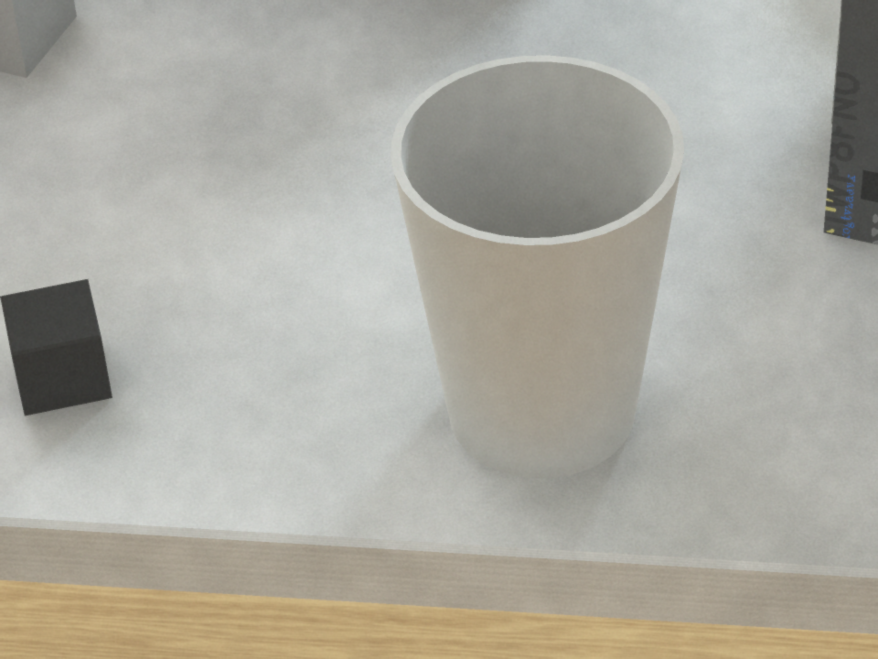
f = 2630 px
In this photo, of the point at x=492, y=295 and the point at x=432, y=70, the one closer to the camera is the point at x=492, y=295.
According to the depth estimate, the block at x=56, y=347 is 0.83 meters from the camera.
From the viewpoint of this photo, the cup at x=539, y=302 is 0.75 meters away.
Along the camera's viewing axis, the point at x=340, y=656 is 1.93 meters out.
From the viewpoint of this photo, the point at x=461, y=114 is 0.79 meters away.
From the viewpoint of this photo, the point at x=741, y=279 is 0.88 meters away.
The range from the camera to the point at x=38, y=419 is 0.84 meters.
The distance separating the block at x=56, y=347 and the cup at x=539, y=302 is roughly 0.17 meters.
